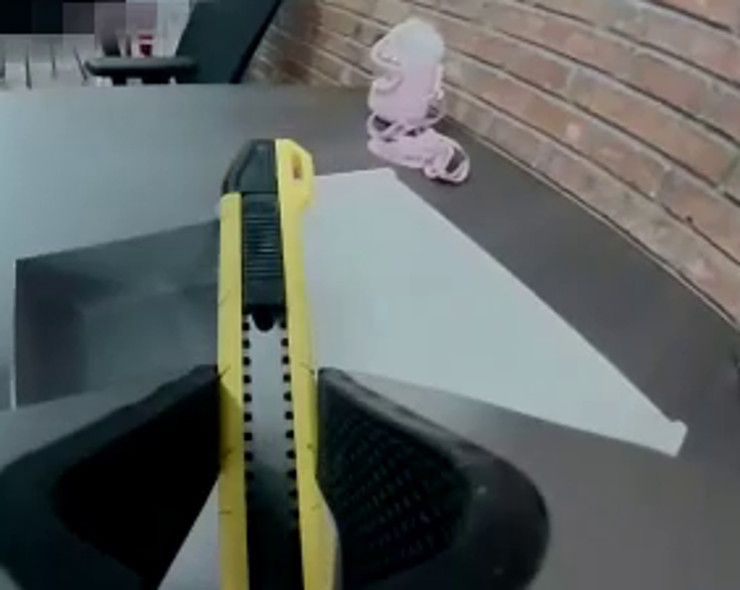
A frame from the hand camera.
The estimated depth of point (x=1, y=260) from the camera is 8.2 in.
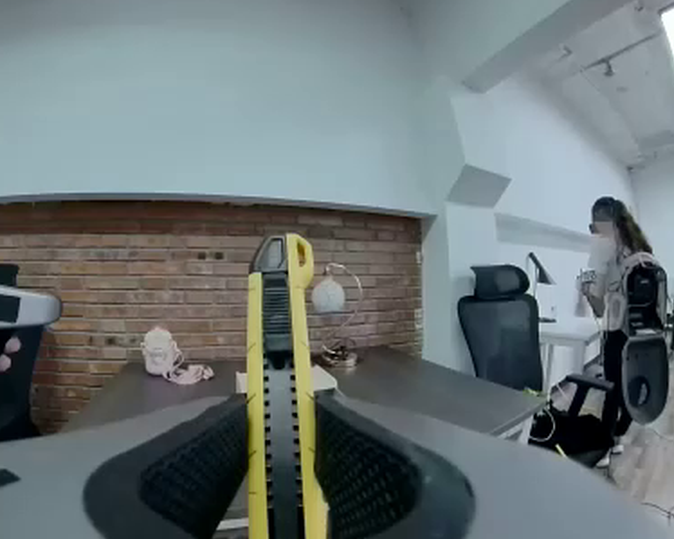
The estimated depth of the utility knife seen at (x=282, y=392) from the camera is 4.3 in.
